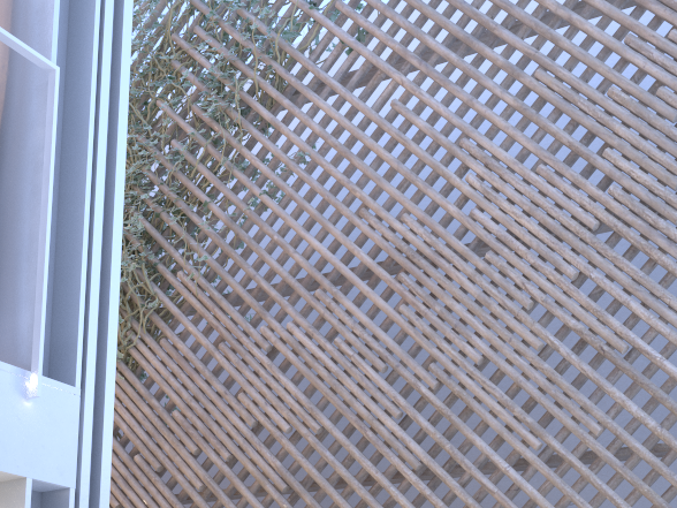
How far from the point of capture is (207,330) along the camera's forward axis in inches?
153

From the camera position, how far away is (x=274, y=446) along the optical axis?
5.16m

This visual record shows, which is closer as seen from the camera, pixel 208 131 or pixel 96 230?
pixel 96 230

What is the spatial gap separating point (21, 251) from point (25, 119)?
228 mm

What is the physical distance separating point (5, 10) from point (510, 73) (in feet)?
6.70

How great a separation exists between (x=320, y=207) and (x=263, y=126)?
48 centimetres

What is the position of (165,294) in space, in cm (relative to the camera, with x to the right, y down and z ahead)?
(-69, 17, 400)

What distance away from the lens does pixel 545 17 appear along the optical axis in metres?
3.71

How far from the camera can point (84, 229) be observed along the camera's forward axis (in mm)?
1701

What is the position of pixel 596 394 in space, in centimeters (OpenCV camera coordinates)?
(81, 42, 298)

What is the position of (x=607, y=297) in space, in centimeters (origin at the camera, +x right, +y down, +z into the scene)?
(120, 18, 434)

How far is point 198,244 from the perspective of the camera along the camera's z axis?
3983 millimetres

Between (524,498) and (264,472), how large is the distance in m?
1.34

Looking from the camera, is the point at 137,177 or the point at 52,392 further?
the point at 137,177

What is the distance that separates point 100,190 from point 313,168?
7.24 feet

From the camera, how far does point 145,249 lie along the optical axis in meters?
4.11

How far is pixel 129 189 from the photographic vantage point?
428 cm

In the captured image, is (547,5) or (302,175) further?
(302,175)

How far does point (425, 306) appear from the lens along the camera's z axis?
336 centimetres

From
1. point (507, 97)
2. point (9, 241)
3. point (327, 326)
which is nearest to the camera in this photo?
point (9, 241)

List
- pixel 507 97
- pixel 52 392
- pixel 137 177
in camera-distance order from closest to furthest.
1. pixel 52 392
2. pixel 507 97
3. pixel 137 177

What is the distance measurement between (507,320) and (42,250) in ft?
6.20

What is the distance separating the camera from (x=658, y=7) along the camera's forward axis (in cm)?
337
